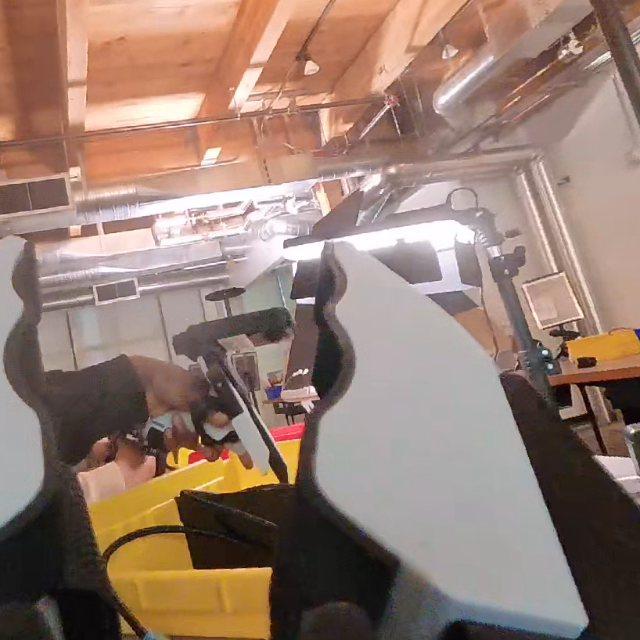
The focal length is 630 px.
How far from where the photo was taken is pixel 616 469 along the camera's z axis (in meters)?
0.825

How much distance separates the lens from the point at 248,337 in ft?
2.135

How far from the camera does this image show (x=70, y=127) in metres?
4.313

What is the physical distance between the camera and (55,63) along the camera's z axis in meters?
4.055
